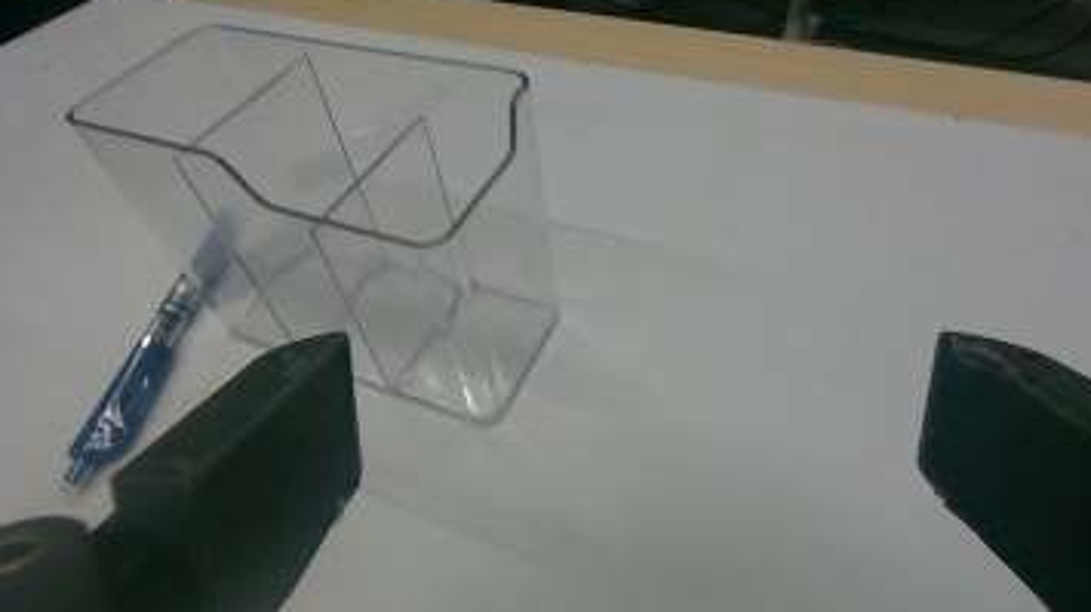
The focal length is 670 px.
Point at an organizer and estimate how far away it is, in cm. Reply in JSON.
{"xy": [321, 164], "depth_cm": 23.2}
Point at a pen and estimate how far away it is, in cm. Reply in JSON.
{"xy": [115, 422], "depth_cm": 23.9}
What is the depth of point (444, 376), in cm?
22.2
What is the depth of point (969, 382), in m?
0.082
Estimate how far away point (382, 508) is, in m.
0.217
